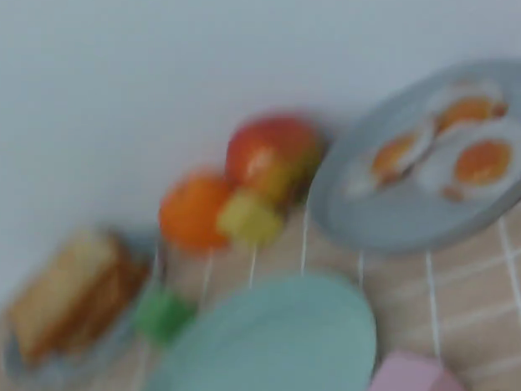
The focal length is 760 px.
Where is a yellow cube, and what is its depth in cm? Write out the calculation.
Location: (252, 223)
Opposite edges: (226, 204), (276, 238)
Size in the image = √((276 − 226)² + (238 − 204)²) = 60 px
Actual size ≈ 4.9 cm
Depth = focal length × actual size / size in the image = 760 × 4.9 / 60 = 62.1 cm
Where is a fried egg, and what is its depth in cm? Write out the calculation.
Location: (486, 153)
Opposite edges: (449, 199), (511, 119)
Size in the image = √((511 − 449)² + (199 − 119)²) = 101 px
Actual size ≈ 6.9 cm
Depth = focal length × actual size / size in the image = 760 × 6.9 / 101 = 51.9 cm
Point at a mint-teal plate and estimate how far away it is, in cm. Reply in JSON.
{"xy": [258, 382], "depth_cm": 50.4}
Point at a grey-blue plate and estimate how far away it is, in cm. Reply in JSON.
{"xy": [404, 220], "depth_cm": 52.5}
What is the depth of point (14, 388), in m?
0.710
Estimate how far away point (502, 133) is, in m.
0.502
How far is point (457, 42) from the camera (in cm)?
56.8
